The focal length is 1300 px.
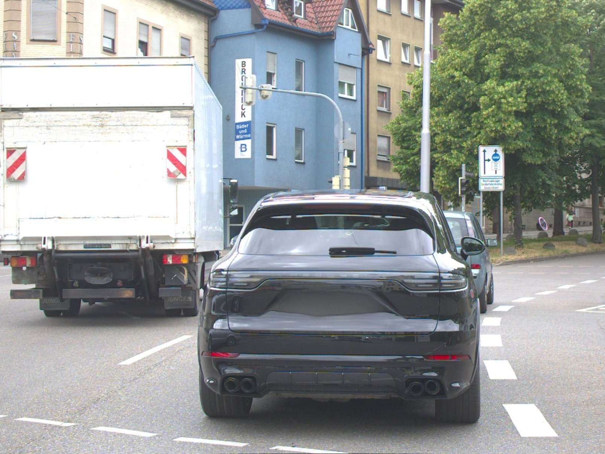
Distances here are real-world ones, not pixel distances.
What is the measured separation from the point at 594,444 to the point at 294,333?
6.91 ft

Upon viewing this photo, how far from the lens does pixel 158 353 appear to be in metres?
13.9

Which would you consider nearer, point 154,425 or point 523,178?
point 154,425

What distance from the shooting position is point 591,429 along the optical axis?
9.03 m

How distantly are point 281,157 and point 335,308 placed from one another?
51.9m

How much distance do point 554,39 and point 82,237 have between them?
32.8 metres

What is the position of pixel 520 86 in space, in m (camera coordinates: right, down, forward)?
(7.62, -4.89, 45.10)

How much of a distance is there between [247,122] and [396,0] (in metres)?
14.9

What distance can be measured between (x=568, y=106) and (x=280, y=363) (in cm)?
3906

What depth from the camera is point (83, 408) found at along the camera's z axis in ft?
32.5

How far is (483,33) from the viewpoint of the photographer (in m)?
48.2

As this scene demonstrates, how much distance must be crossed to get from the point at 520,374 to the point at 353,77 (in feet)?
171

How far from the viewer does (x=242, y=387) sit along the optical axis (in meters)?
8.56

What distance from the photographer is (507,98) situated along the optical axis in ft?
148

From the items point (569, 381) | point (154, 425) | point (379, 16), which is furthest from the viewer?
point (379, 16)

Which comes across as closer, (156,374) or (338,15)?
(156,374)

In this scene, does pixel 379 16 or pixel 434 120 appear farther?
pixel 379 16

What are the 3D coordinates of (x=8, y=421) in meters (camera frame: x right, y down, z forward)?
(-2.08, 1.37, 9.21)

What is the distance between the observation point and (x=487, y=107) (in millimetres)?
47376

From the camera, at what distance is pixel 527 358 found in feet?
44.2

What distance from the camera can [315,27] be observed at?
6159cm

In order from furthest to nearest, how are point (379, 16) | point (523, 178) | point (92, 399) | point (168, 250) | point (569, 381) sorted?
point (379, 16), point (523, 178), point (168, 250), point (569, 381), point (92, 399)

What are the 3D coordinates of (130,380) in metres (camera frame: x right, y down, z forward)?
(-1.55, 1.37, 11.71)
